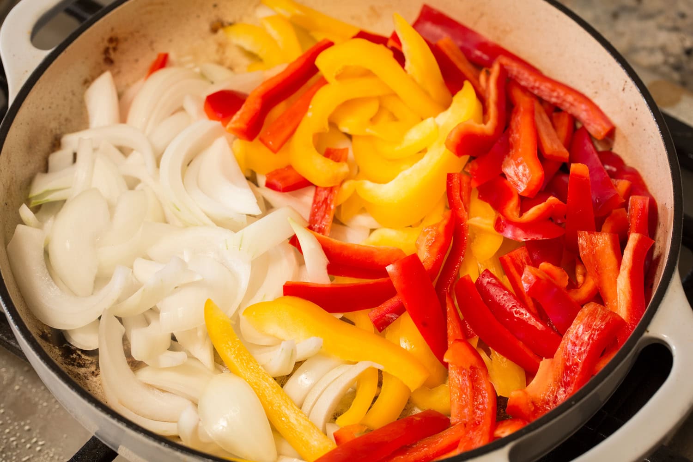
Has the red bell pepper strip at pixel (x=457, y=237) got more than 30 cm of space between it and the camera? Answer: yes
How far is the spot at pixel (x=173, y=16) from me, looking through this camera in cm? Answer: 50.6 cm
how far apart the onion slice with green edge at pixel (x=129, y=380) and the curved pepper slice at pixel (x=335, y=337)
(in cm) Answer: 8.8 cm
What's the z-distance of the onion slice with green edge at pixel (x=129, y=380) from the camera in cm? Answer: 38.3 cm
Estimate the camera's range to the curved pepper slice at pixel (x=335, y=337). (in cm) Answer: 39.0 cm
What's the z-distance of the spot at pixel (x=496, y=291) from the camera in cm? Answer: 40.0 cm
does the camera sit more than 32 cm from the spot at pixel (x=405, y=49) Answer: yes
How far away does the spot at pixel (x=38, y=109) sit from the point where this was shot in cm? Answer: 45.1 cm
